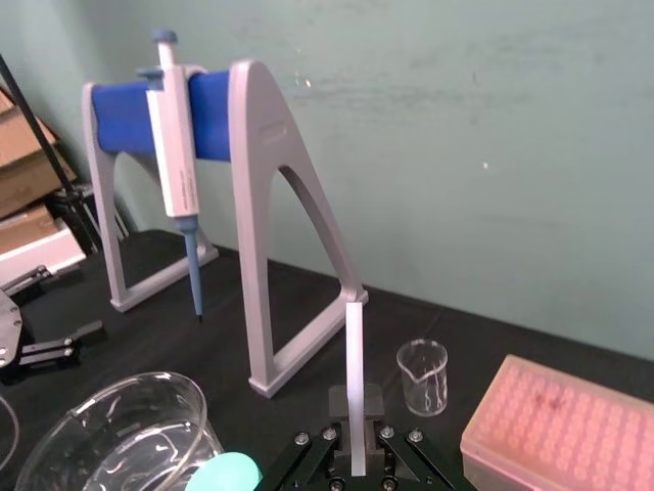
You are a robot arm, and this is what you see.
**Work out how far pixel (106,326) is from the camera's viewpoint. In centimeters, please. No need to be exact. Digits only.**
51

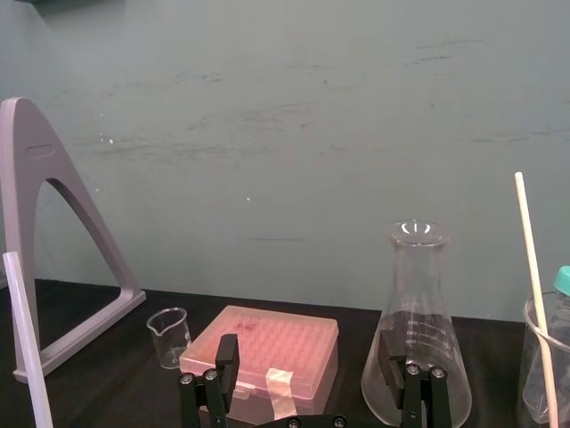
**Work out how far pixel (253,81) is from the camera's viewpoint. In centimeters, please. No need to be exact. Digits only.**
63

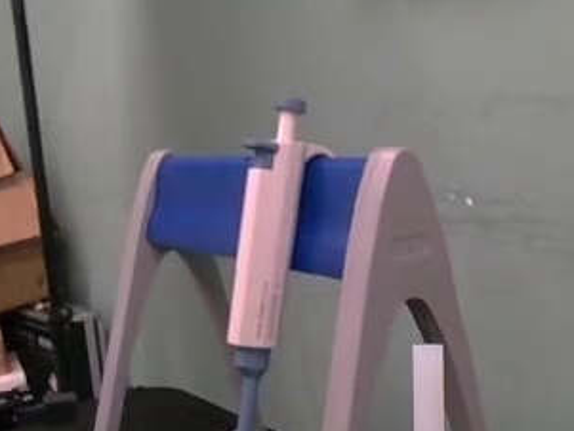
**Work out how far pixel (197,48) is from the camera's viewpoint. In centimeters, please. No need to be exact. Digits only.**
127

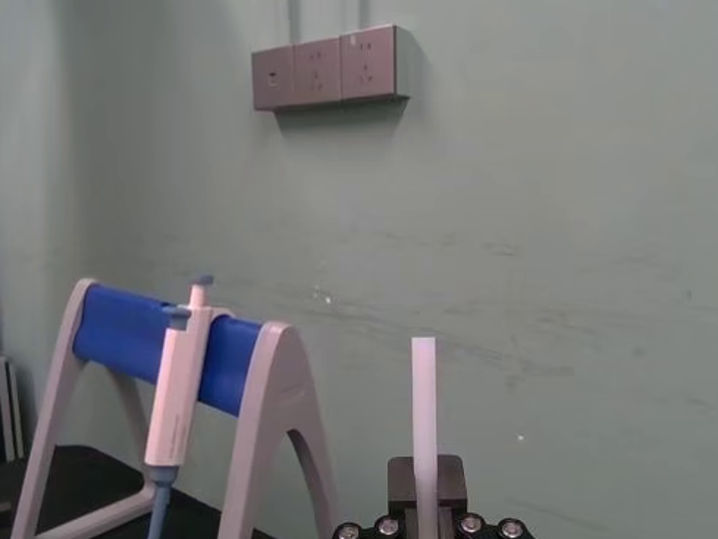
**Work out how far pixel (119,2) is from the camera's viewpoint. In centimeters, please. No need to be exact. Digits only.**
112

